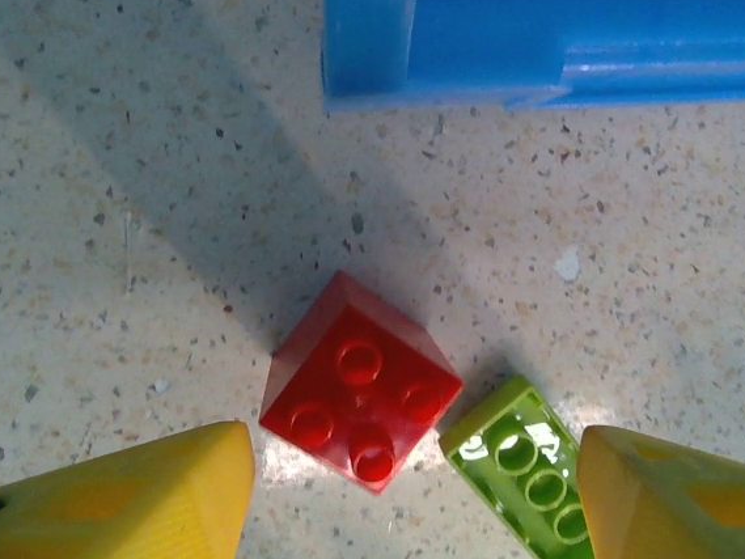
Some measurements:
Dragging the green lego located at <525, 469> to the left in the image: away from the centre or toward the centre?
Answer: toward the centre
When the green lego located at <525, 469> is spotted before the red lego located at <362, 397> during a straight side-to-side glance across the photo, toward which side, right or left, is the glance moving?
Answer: left
